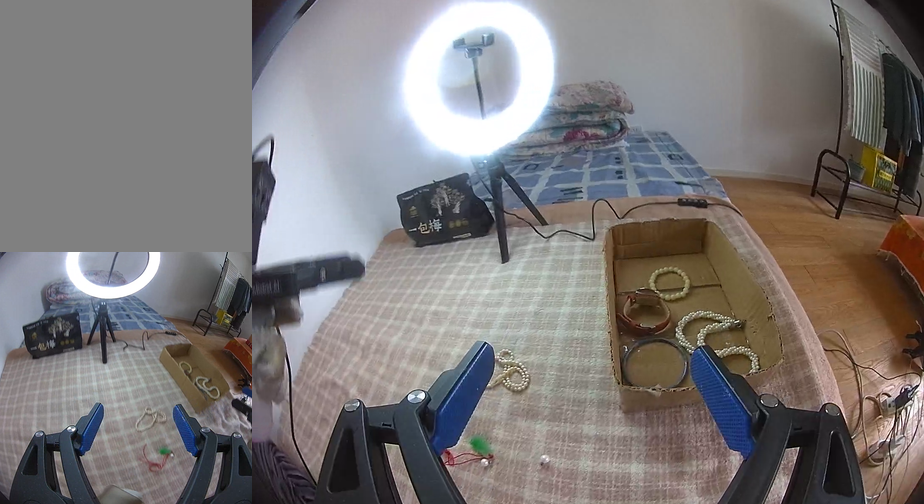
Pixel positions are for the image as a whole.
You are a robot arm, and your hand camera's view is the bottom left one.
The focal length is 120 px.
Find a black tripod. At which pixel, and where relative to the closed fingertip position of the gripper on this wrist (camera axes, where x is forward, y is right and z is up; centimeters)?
(103, 333), offset (23.9, -8.8, 17.7)

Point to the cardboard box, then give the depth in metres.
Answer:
[177, 368], 0.348 metres

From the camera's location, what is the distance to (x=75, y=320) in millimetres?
363

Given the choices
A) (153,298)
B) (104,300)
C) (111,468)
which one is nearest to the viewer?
(111,468)

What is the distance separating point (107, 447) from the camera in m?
0.237

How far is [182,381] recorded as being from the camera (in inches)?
13.46

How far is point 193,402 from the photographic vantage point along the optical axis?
313mm

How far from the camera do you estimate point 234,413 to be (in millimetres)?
305

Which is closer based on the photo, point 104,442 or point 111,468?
point 111,468

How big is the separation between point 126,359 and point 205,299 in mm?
2276

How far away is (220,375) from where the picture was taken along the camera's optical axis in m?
0.349

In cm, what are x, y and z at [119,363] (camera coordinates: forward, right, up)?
(41.1, -2.2, 5.0)

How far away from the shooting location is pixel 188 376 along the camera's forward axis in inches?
15.07

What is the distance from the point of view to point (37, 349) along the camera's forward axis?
35.9cm

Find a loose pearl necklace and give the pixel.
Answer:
[151,419]

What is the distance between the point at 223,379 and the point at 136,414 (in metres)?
0.344

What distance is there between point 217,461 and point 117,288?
1.906ft

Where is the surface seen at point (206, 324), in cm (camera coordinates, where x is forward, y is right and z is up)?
(189.2, 166.4, 112.7)

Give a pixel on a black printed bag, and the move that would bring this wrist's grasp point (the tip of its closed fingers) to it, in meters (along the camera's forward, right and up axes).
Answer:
(53, 337), offset (0.232, -0.284, 0.176)

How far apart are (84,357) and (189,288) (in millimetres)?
2009

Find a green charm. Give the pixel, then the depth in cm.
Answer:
[165, 451], 23.8 cm

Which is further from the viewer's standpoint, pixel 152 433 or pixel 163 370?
pixel 163 370
